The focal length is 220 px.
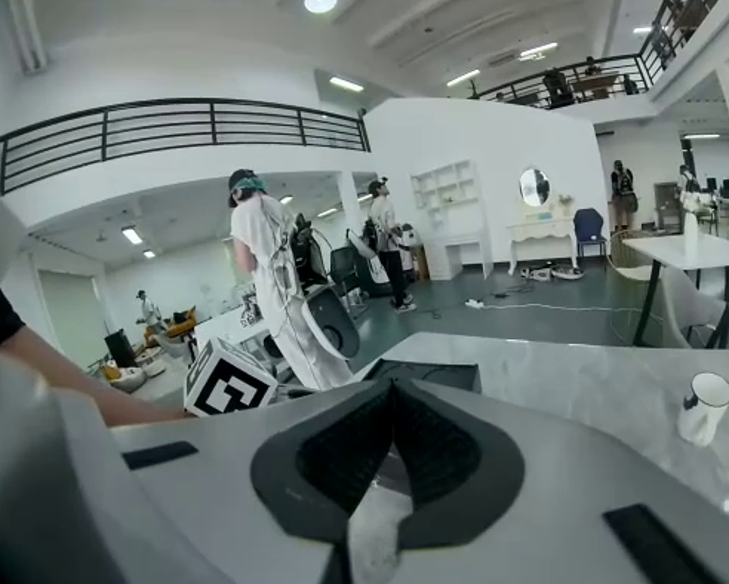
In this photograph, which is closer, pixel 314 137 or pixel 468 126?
pixel 468 126

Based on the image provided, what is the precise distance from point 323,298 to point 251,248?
498mm

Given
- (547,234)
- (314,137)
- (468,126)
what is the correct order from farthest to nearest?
(314,137) → (468,126) → (547,234)

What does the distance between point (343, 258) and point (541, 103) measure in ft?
17.502

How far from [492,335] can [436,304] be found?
1.067m

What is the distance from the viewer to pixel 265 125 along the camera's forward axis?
2.996 metres

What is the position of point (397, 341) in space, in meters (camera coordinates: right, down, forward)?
(0.341, 0.523, 2.311)

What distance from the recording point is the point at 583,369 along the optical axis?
0.357 metres

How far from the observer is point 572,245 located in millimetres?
2205

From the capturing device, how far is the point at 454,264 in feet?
12.023

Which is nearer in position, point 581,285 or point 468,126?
point 581,285

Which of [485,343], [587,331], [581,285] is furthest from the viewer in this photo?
[581,285]

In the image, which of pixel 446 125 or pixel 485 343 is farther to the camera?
pixel 446 125

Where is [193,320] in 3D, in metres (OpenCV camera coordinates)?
(-5.273, 0.971, 6.208)

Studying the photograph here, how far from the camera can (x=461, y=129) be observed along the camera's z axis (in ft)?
9.374

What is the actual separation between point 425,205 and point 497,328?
270.2cm

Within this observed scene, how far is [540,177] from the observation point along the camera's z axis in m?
2.408

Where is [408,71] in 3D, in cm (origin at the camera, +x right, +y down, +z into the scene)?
(116.2, -691.1, 504.5)

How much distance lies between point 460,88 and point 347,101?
390.4 cm

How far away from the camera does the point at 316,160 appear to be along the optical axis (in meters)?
3.456

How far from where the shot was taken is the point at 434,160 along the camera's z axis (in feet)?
11.016

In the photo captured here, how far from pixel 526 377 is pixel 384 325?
92.02 inches

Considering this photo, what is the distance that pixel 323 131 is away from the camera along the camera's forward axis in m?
3.705
